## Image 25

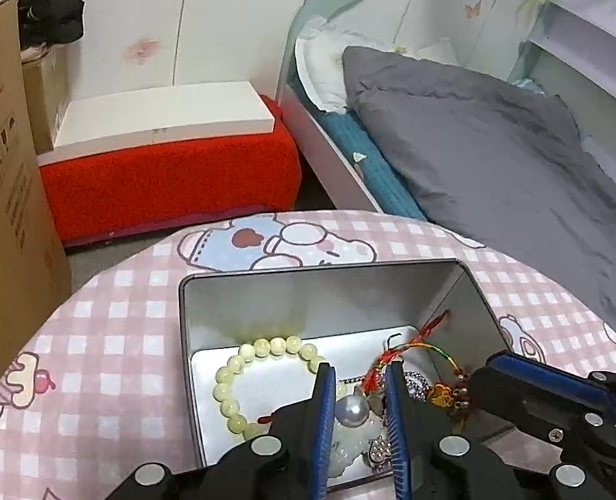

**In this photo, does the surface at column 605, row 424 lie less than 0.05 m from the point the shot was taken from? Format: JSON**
{"value": false}

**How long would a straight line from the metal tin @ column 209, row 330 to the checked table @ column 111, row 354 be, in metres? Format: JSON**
{"value_m": 0.064}

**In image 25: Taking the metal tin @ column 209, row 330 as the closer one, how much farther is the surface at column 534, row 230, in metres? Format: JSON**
{"value_m": 0.541}

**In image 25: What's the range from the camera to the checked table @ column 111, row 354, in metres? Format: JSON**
{"value_m": 0.186}

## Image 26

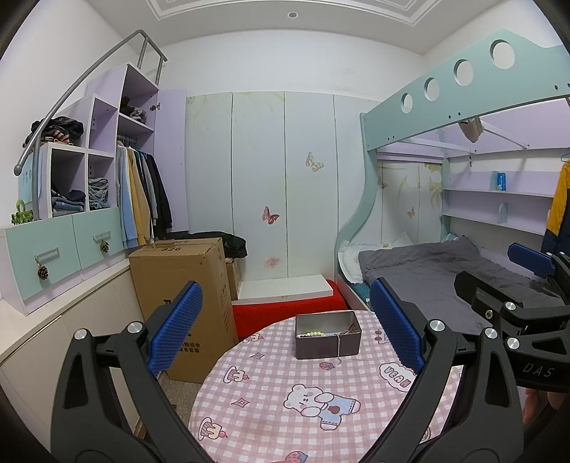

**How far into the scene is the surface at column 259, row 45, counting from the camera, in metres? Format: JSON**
{"value_m": 1.429}

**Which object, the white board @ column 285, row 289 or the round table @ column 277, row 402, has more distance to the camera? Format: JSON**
{"value": "white board"}

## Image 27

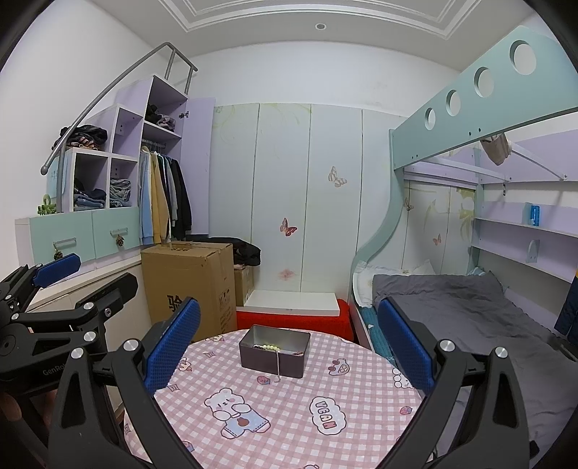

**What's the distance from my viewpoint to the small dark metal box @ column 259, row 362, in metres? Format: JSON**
{"value_m": 0.420}

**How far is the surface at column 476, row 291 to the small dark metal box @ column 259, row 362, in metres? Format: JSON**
{"value_m": 1.481}

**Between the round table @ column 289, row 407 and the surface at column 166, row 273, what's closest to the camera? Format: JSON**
{"value": "round table @ column 289, row 407"}

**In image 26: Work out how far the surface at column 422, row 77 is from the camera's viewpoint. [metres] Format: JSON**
{"value_m": 0.767}

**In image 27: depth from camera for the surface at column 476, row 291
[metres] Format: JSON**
{"value_m": 1.073}

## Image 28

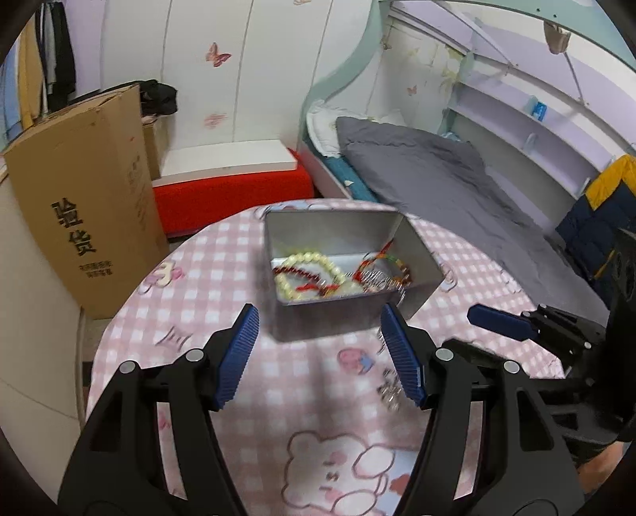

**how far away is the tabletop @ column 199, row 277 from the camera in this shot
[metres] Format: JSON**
{"value_m": 0.219}

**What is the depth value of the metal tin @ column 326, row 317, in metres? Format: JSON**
{"value_m": 0.171}

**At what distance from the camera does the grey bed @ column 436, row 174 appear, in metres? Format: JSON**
{"value_m": 1.033}

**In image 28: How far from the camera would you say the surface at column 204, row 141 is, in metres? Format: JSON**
{"value_m": 1.122}

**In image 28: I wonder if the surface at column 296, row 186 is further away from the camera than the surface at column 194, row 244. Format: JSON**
{"value": true}

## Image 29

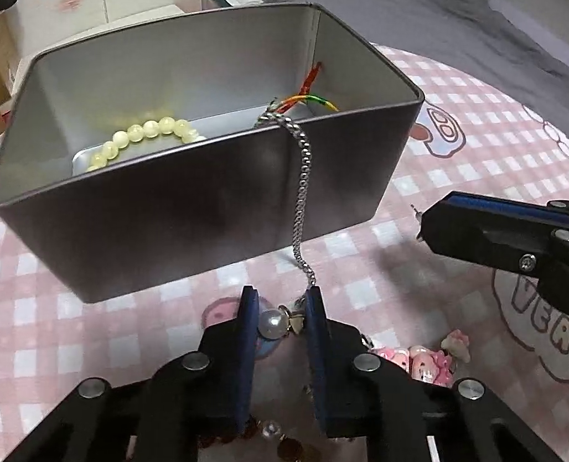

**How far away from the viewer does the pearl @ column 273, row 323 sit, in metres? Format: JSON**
{"value_m": 0.124}

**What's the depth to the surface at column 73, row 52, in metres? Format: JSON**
{"value_m": 0.117}

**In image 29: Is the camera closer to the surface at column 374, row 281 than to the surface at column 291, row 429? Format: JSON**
{"value": false}

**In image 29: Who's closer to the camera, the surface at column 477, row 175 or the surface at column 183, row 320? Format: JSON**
{"value": "surface at column 183, row 320"}

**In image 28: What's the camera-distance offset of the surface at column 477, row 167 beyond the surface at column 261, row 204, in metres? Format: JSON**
{"value_m": 0.188}

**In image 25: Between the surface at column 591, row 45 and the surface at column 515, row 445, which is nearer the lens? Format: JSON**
{"value": "surface at column 515, row 445"}

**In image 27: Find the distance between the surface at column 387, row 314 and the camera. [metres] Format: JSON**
{"value_m": 0.098}

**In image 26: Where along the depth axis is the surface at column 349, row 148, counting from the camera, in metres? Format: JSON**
{"value_m": 1.593}

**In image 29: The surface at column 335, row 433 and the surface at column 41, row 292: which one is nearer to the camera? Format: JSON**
{"value": "surface at column 335, row 433"}

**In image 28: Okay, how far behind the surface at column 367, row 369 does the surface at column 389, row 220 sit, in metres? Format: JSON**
{"value_m": 0.064}

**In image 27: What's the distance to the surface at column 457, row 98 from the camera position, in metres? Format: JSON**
{"value_m": 1.267}

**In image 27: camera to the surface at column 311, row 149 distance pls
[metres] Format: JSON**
{"value_m": 1.530}

